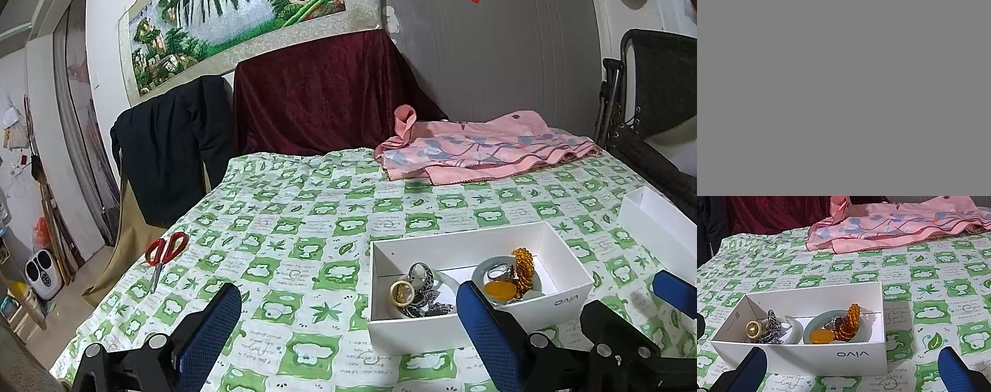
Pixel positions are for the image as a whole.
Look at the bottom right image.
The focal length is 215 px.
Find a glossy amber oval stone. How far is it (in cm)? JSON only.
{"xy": [819, 335], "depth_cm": 23.0}
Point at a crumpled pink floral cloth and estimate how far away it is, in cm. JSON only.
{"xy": [906, 226], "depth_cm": 45.3}
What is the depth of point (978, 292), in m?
0.256
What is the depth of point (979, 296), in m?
0.248
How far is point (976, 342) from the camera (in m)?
0.190
